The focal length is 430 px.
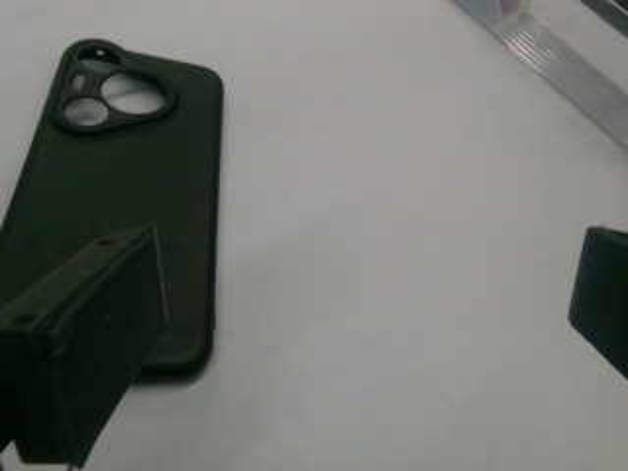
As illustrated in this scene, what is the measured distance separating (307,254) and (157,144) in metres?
0.085

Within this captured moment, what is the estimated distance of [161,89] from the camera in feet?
0.711

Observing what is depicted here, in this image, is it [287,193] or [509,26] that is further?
[509,26]

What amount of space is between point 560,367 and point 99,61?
0.923 feet

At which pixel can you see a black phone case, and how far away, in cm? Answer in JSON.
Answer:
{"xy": [120, 197], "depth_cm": 17.6}

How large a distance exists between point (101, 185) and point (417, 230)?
0.510 ft

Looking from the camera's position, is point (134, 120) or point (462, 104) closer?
point (134, 120)

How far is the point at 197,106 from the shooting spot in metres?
0.216

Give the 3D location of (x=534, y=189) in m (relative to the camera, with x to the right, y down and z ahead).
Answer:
(0.149, -0.031, 0.285)

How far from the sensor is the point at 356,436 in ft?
0.546

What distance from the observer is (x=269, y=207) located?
0.692ft

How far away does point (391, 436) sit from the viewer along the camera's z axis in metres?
0.170

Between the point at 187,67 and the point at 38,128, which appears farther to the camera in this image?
the point at 187,67

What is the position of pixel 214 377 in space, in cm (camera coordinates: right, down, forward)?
(-3.8, 5.4, 16.2)

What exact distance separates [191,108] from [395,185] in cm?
11.8

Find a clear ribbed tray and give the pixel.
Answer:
(593,67)

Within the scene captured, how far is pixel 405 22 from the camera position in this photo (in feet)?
1.135

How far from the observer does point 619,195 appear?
1.026 ft

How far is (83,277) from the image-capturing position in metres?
0.070
